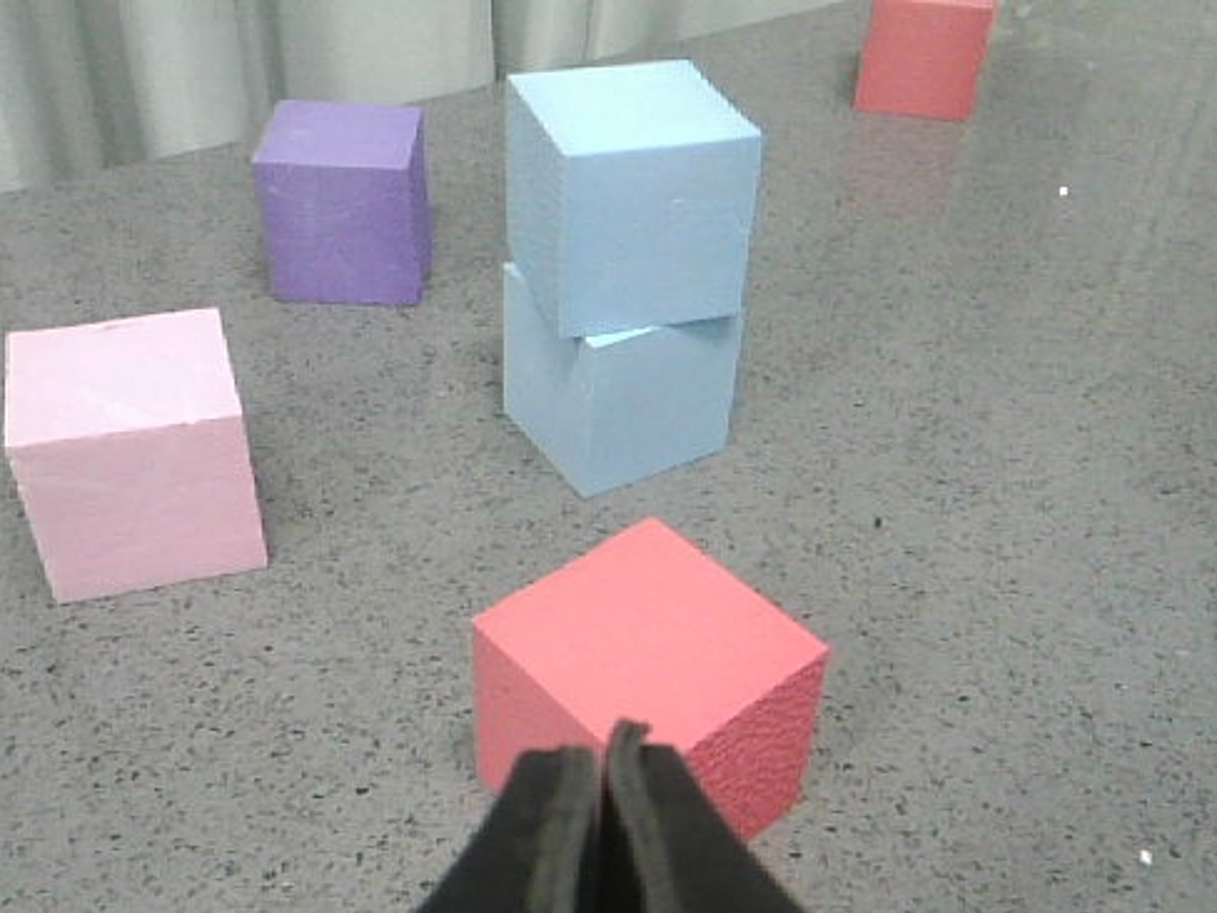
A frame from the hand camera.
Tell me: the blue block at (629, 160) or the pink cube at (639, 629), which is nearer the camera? pink cube
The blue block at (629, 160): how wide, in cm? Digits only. 7.9
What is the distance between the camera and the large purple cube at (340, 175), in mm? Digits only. 468
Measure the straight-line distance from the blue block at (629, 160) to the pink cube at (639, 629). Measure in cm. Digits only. 14.1
